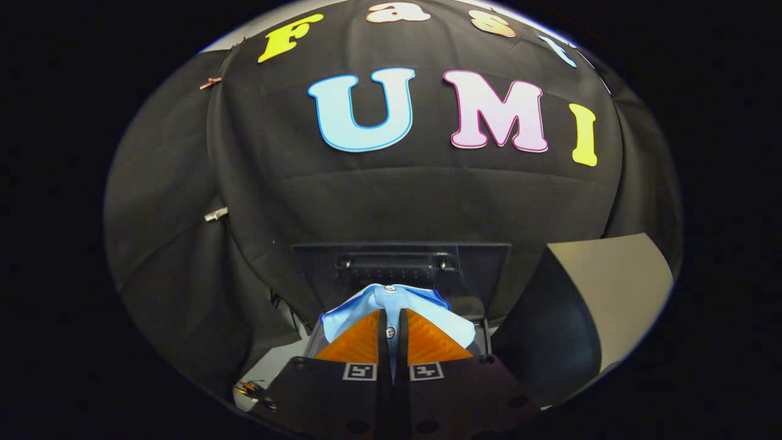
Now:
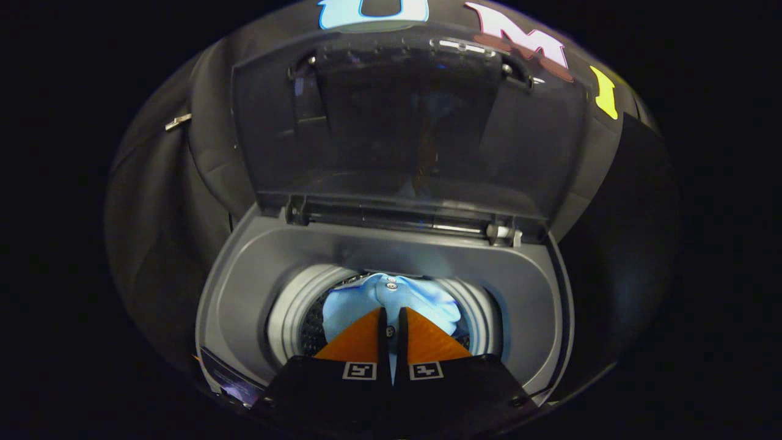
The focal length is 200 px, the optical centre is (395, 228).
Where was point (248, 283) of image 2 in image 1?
hidden
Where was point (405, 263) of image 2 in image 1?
hidden
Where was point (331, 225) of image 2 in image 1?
hidden
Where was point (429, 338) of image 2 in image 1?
on the gripper
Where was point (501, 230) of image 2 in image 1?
hidden
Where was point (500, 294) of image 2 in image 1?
hidden
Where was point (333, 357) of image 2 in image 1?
on the gripper
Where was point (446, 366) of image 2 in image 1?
on the gripper
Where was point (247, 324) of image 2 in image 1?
hidden
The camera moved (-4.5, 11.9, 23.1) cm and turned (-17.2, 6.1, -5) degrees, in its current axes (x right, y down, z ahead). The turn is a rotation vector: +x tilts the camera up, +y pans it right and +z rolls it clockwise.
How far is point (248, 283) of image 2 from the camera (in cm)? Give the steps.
Match in image 1: hidden, so can't triangulate
Estimated depth ≈ 15.9 cm
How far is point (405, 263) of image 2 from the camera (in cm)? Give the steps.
Match in image 1: hidden, so can't triangulate
Estimated depth ≈ 20.8 cm
